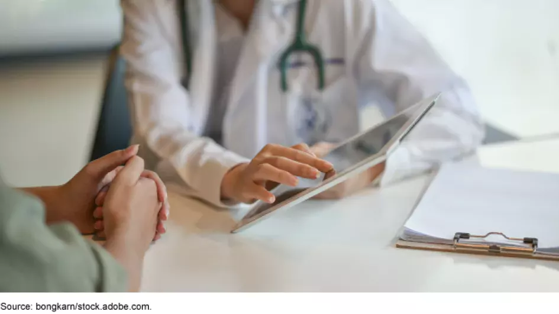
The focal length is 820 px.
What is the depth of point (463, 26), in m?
1.18
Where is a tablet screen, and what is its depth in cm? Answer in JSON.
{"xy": [345, 156], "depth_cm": 88.4}
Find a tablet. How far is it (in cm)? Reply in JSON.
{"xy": [345, 161], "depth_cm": 86.6}
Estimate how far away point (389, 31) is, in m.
1.17
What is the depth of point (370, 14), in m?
1.17
